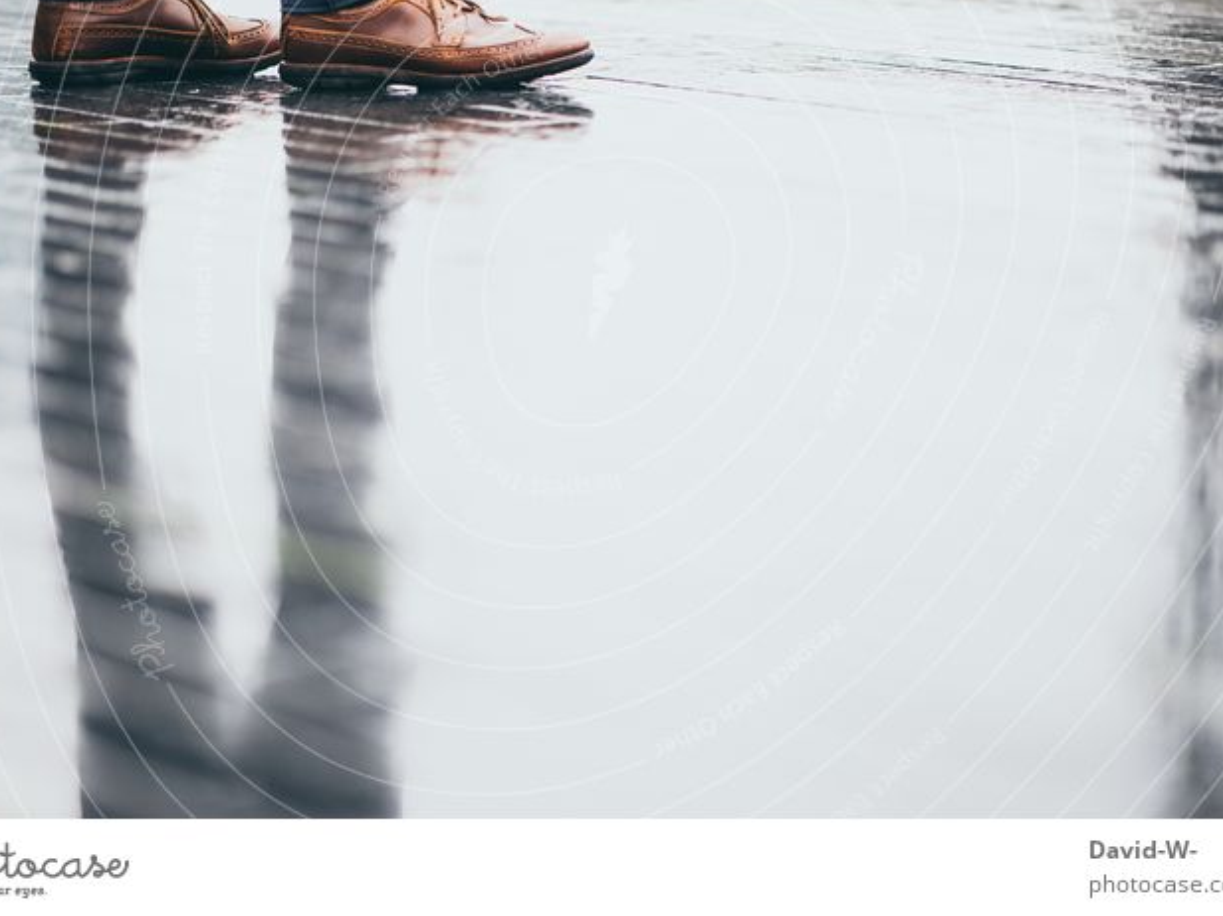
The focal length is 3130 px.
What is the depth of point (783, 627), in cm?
205.3
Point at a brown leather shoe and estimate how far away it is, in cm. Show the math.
Pixel: (421, 44)
Opposite edges: (286, 40), (591, 48)
Apparent size = √((591 - 286)² + (48 - 40)²) = 305 px
Physical size ≈ 29.2 cm
Distance = focal length · physical size / apparent size = 3130 · 29.2 / 305 = 299.7 cm
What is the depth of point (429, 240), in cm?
252.8
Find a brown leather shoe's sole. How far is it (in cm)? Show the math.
Pixel: (425, 78)
Opposite edges: (278, 74), (591, 58)
Apparent size = √((591 - 278)² + (74 - 58)²) = 313 px
Physical size ≈ 30.0 cm
Distance = focal length · physical size / apparent size = 3130 · 30.0 / 313 = 300.0 cm
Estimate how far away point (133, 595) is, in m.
2.065
